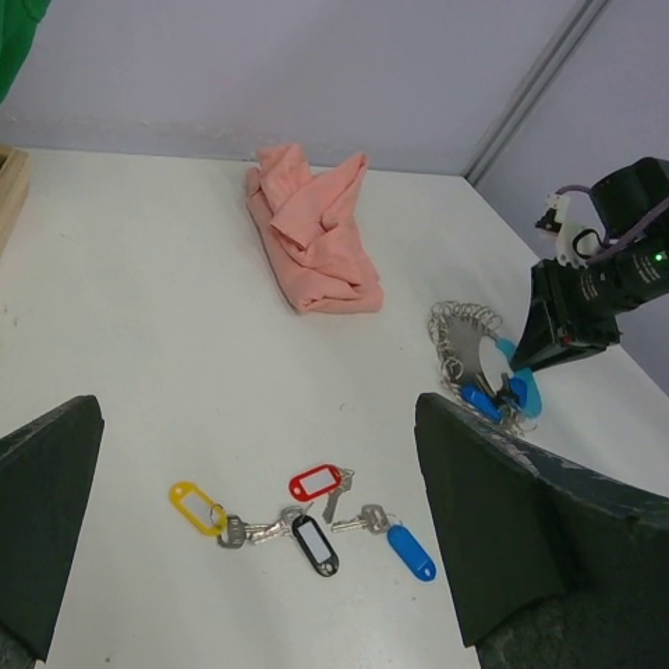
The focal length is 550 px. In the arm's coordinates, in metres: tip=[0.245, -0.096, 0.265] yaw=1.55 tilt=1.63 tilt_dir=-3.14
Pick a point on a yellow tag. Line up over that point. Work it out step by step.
Yellow tag: at (206, 514)
Going straight down, the gripper lands at: (126, 644)
Offset right in the picture ≈ 0.043 m
Offset up in the picture ≈ 0.089 m
Picture right, in the arm's axes = (cos(yaw), sin(yaw)) = (cos(1.55), sin(1.55)) = (0.021, 1.000)
Picture up, in the arm's axes = (-sin(yaw), cos(yaw)) = (-1.000, 0.021)
Move = offset right · picture right + offset up · picture up = 0.043 · (0.021, 1.000) + 0.089 · (-1.000, 0.021) = (-0.088, 0.045) m
New position = tip + move = (0.245, -0.096) + (-0.088, 0.045) = (0.157, -0.051) m
Distance to move = √((-0.088)² + 0.045²) = 0.099 m
Lined up to begin with (within 0.02 m)? 0.099 ≥ 0.02, so no
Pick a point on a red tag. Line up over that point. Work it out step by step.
Red tag: at (321, 480)
Going straight down, the gripper lands at: (126, 644)
Offset right in the picture ≈ 0.136 m
Offset up in the picture ≈ 0.132 m
Picture right, in the arm's axes = (cos(yaw), sin(yaw)) = (cos(1.55), sin(1.55)) = (0.021, 1.000)
Picture up, in the arm's axes = (-sin(yaw), cos(yaw)) = (-1.000, 0.021)
Move = offset right · picture right + offset up · picture up = 0.136 · (0.021, 1.000) + 0.132 · (-1.000, 0.021) = (-0.129, 0.139) m
New position = tip + move = (0.245, -0.096) + (-0.129, 0.139) = (0.116, 0.043) m
Distance to move = √((-0.129)² + 0.139²) = 0.190 m
Lined up to begin with (within 0.02 m)? 0.190 ≥ 0.02, so no
